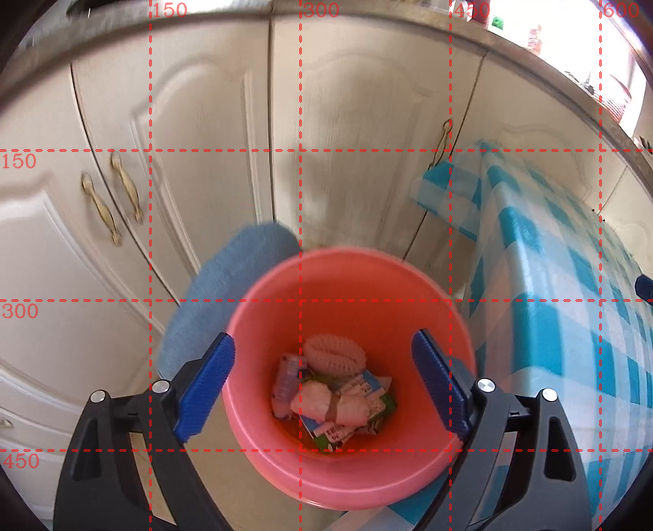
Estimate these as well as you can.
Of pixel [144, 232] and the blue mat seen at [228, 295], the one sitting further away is pixel [144, 232].
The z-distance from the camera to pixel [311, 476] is 13cm.
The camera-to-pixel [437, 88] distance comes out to 34cm.
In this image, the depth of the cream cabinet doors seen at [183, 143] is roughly 34cm.
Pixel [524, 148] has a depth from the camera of 33cm.
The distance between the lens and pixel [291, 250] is 34cm.
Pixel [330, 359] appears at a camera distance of 35cm.
